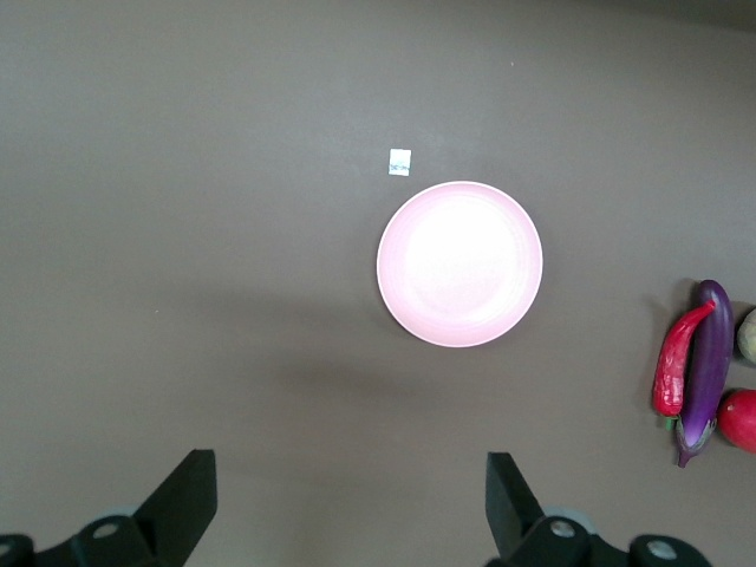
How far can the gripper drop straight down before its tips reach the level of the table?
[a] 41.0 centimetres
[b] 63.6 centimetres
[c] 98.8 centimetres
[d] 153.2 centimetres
[a] 41.0 centimetres
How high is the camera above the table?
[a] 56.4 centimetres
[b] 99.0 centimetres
[a] 56.4 centimetres
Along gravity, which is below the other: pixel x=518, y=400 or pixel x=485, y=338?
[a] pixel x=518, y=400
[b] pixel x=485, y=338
[a] pixel x=518, y=400
